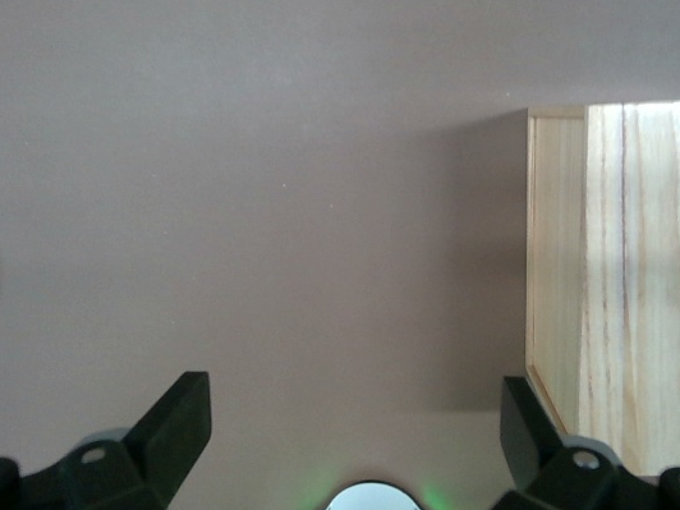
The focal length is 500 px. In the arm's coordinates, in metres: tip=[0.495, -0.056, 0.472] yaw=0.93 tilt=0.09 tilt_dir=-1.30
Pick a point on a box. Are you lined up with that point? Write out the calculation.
Box: at (665, 290)
Spot straight below the gripper: (399, 208)
Gap right in the image: about 0.235 m
Gap up in the image: about -0.046 m
Image right, in the arm's axes = (cos(yaw), sin(yaw)) = (cos(0.93), sin(0.93)) = (0.598, 0.802)
Image up, in the arm's axes = (-sin(yaw), cos(yaw)) = (-0.802, 0.598)
Move = gap right * image right + gap up * image up = 0.235 * (0.598, 0.802) + (-0.046) * (-0.802, 0.598) = (0.177, 0.161) m
New position = tip + move = (0.495, -0.056) + (0.177, 0.161) = (0.672, 0.105) m
Distance to move = sqrt(0.177^2 + 0.161^2) = 0.239 m
Lined up (within 0.02 m)? 0.239 >= 0.02, so no
